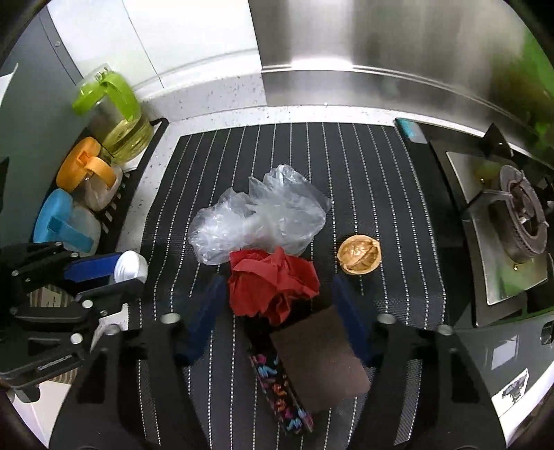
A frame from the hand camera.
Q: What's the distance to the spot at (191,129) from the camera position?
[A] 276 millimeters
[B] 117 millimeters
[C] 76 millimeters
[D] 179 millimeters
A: [A]
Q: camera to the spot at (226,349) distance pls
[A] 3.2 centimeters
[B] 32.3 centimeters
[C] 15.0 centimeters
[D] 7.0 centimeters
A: [C]
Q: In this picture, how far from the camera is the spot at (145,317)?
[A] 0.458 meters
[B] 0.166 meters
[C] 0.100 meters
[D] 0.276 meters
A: [B]
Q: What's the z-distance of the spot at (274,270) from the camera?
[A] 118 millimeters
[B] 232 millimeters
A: [A]
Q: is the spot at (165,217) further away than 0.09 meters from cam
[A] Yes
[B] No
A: [A]
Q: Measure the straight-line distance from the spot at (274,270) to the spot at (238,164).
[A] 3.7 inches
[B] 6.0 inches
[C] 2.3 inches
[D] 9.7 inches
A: [B]
